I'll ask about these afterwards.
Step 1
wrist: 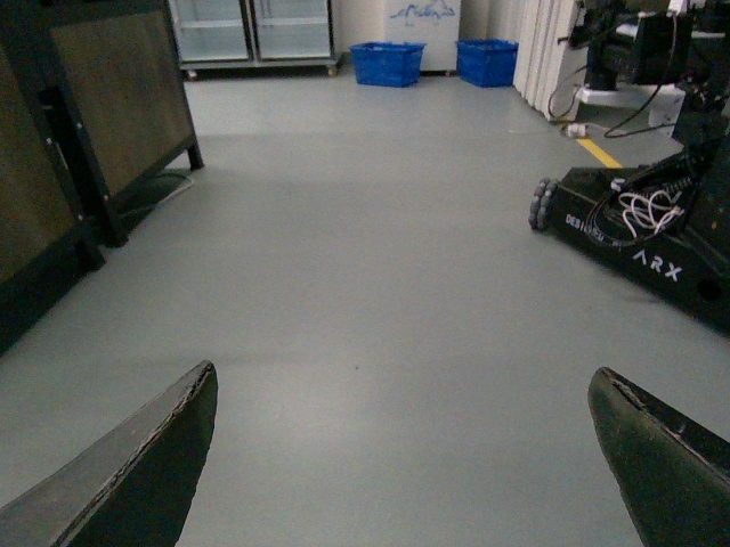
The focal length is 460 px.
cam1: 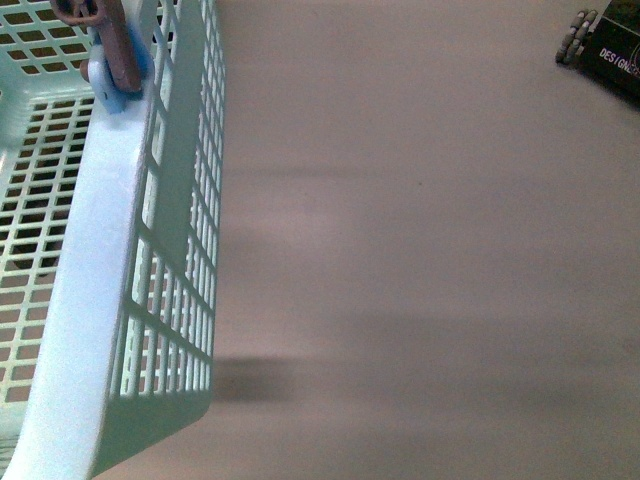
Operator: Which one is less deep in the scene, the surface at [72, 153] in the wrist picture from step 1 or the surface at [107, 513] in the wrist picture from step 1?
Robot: The surface at [107, 513] in the wrist picture from step 1
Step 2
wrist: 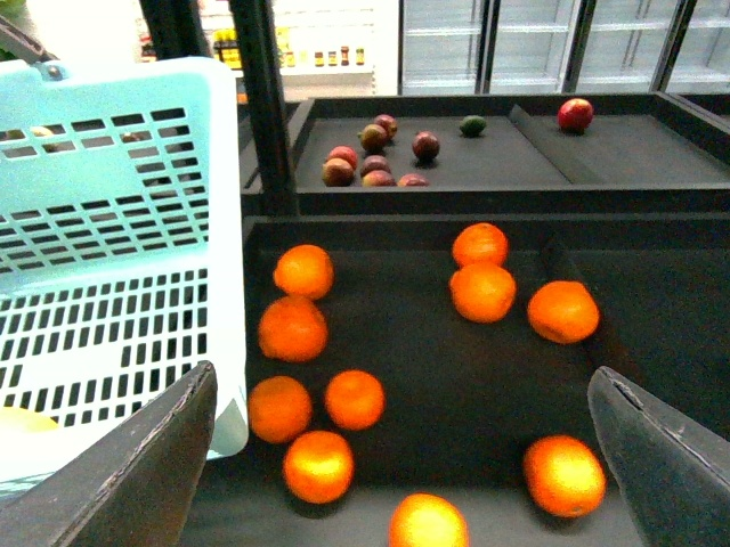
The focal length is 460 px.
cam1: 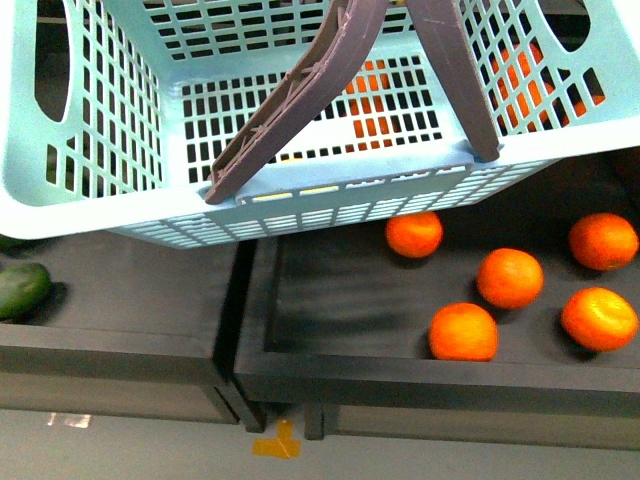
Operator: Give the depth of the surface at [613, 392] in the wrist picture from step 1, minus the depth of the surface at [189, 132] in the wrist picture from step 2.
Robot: -0.290 metres
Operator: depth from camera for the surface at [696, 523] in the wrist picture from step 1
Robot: 0.071 metres
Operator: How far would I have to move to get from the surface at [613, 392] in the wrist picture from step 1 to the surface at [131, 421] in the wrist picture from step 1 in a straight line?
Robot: 0.090 metres
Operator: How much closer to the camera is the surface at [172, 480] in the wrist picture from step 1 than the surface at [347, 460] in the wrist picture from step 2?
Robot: 0.396 metres
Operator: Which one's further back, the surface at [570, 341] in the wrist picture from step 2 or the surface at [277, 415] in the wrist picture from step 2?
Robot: The surface at [570, 341] in the wrist picture from step 2
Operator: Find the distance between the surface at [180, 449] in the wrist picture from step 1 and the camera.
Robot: 0.081 metres
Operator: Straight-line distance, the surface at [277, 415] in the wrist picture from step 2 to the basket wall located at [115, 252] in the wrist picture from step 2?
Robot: 0.240 metres
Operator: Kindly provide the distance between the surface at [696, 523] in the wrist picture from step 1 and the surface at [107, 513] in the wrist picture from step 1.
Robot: 0.089 metres
